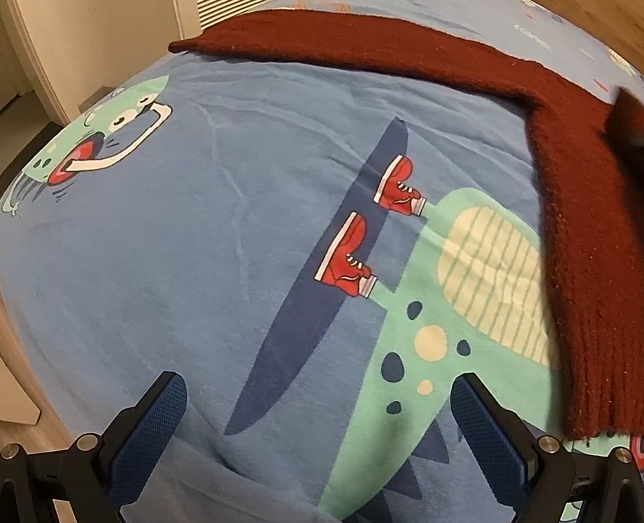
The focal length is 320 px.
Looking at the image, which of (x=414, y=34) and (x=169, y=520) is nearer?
(x=169, y=520)

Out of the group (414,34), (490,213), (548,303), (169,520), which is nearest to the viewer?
(169,520)

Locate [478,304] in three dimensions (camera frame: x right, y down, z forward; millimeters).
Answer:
(84, 22, 155)

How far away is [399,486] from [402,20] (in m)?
0.45

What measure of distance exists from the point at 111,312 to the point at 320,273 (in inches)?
4.71

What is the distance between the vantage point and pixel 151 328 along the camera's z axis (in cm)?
14.7

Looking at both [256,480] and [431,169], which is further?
[431,169]

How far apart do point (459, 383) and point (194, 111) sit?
261 mm

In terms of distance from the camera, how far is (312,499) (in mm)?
115

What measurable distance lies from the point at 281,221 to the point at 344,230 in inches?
1.40

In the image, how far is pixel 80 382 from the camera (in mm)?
130

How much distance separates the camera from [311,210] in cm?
18.0

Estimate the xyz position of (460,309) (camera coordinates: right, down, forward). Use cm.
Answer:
(7.3, 2.4, 15.5)

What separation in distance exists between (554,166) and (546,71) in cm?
23.3

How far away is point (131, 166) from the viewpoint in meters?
0.20

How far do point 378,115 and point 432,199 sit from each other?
8.4 cm

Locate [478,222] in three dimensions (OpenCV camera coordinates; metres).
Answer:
(0.096, -0.025, 0.178)

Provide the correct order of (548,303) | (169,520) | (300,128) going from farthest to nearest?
(300,128)
(548,303)
(169,520)

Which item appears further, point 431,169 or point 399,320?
point 431,169

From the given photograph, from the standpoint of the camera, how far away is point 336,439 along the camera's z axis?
0.13m

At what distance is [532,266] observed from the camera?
0.17m

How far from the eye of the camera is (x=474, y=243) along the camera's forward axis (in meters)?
0.17

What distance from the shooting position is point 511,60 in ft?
0.93
